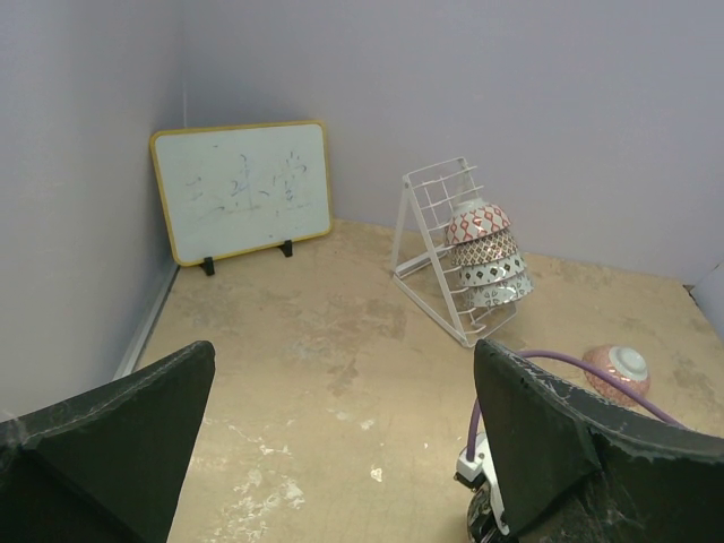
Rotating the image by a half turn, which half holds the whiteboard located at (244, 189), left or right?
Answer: right
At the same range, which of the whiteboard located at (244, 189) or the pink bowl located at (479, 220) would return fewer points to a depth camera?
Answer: the pink bowl
